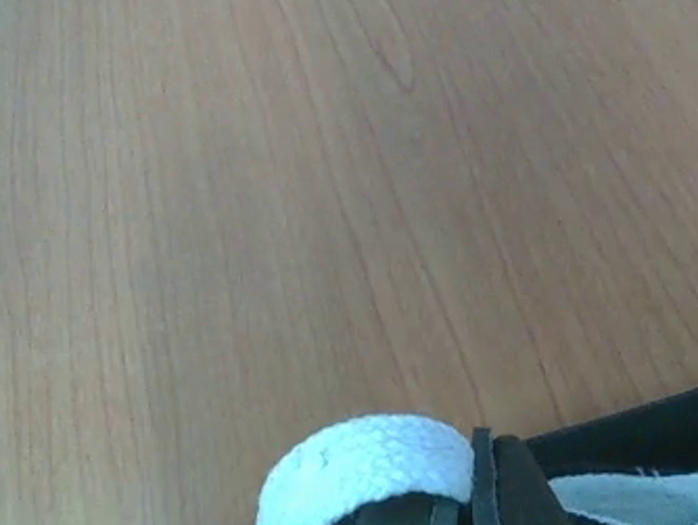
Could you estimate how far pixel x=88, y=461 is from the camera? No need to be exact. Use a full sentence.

Pixel x=88, y=461 lies at roughly 25 centimeters from the camera.

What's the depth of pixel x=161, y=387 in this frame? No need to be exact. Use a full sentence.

The depth of pixel x=161, y=387 is 26 centimeters.

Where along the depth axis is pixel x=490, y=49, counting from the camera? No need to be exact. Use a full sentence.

The estimated depth of pixel x=490, y=49 from the camera is 28 centimeters.

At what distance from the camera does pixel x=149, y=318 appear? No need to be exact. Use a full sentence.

Seen from the camera, pixel x=149, y=318 lies at a depth of 27 centimeters.

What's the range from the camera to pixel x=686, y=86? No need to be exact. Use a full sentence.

The photo places pixel x=686, y=86 at a depth of 25 centimeters.

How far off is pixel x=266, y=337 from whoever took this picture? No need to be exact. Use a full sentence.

From where the picture was taken, pixel x=266, y=337 is about 25 centimeters away.

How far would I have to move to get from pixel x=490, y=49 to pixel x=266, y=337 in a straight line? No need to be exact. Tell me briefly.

Straight-line distance, pixel x=490, y=49 to pixel x=266, y=337: 13 centimeters.

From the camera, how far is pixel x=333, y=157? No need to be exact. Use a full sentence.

Measured from the camera, pixel x=333, y=157 is 28 centimeters away.

